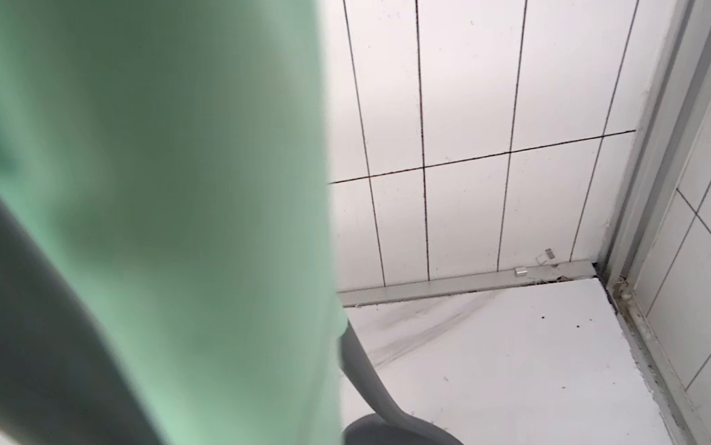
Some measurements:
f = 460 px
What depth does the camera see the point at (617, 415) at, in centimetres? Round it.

about 39 cm

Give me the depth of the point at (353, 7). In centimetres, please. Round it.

about 36 cm

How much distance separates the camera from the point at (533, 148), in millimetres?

about 444 mm

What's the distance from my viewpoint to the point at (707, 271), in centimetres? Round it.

about 40 cm

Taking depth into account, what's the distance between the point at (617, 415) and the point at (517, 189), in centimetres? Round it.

about 21 cm

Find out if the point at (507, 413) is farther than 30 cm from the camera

yes

